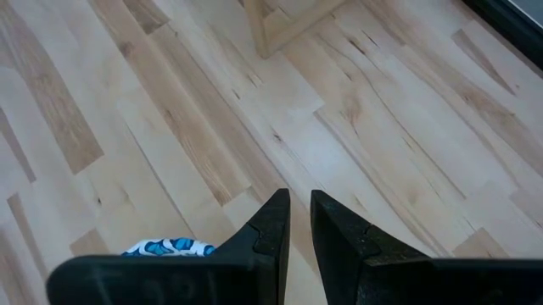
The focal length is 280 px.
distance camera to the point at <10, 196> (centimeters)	35.2
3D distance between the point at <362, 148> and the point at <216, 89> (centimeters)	20.0
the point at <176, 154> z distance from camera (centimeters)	34.7
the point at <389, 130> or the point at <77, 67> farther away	point at <77, 67>
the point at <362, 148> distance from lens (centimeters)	33.0
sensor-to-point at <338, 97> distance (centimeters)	34.7
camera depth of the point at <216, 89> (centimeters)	36.3
